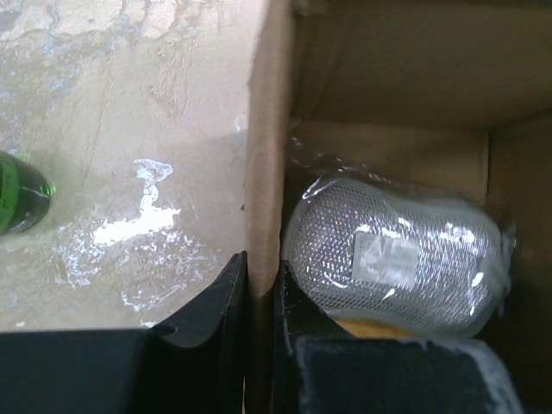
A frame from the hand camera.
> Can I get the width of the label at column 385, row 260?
4.1 centimetres
